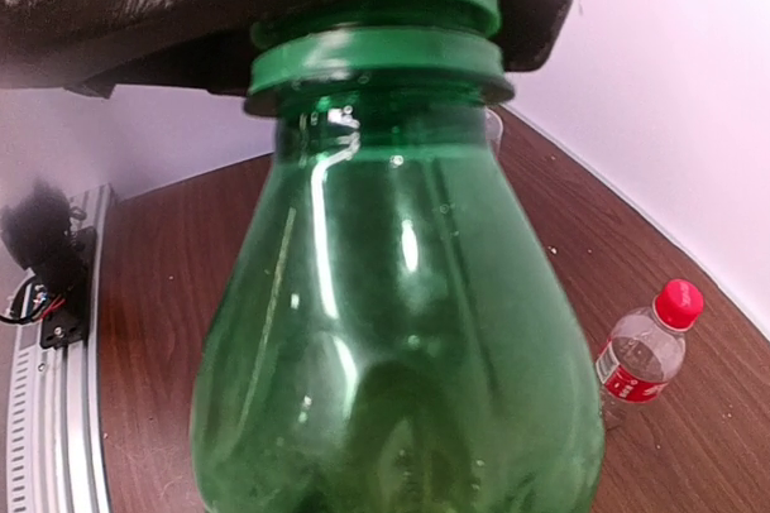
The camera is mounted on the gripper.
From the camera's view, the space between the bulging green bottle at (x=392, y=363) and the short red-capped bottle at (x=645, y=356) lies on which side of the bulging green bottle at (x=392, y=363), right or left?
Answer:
Right.
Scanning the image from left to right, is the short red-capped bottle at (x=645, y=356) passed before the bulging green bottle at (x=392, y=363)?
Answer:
No.
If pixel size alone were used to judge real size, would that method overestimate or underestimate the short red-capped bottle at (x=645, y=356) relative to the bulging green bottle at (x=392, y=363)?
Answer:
Underestimate.
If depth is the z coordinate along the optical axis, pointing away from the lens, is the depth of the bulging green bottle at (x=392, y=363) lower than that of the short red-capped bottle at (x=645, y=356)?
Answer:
Yes.
